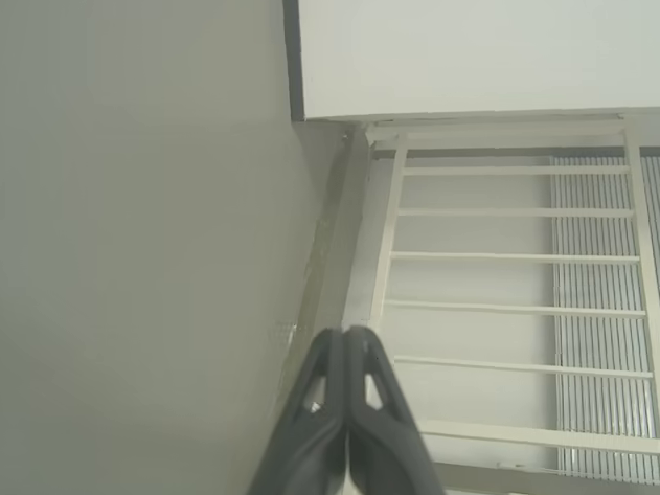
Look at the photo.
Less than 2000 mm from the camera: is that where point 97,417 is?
yes

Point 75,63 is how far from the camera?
around 711 mm

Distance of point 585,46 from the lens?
around 1121 mm

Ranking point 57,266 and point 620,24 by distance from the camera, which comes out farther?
point 620,24

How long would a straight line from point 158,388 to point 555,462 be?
around 976 mm

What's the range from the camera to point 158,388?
around 864 mm

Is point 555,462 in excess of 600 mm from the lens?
yes

